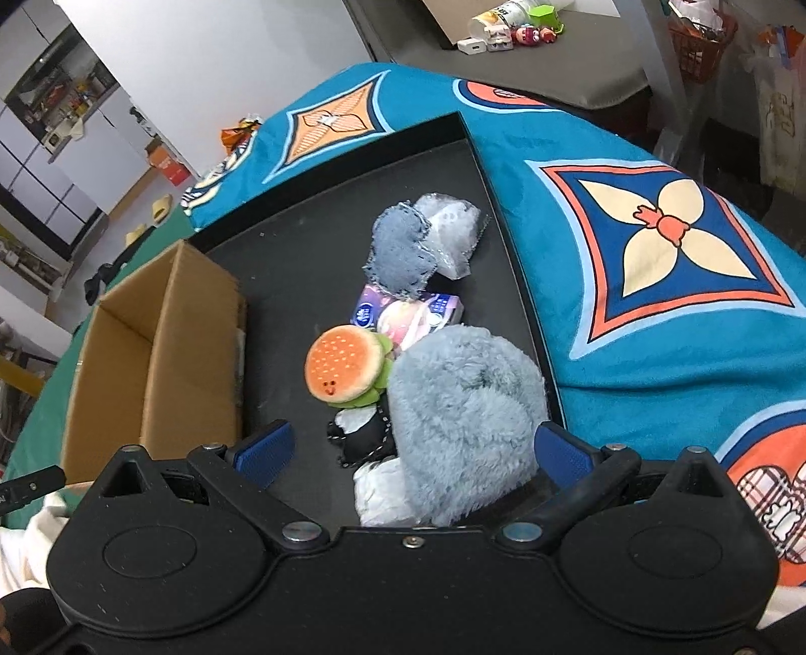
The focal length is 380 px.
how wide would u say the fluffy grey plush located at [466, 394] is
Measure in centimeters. 7.2 cm
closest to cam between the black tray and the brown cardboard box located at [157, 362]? The brown cardboard box
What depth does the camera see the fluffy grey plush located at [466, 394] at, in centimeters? 15.3 cm
